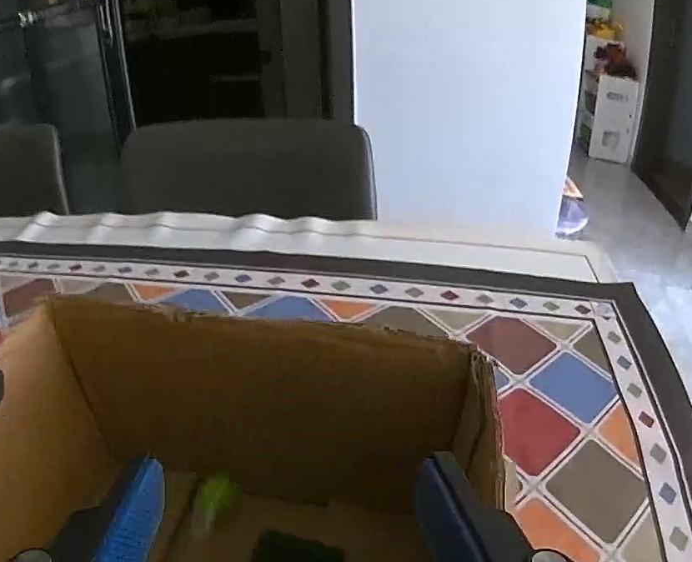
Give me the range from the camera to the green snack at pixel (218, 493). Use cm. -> I'd estimate 29.2 cm.
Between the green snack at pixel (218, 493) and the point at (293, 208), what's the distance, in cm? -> approx 45.1 cm
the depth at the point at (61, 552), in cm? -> That's 7.2 cm.
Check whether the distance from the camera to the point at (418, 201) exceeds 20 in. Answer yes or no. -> yes
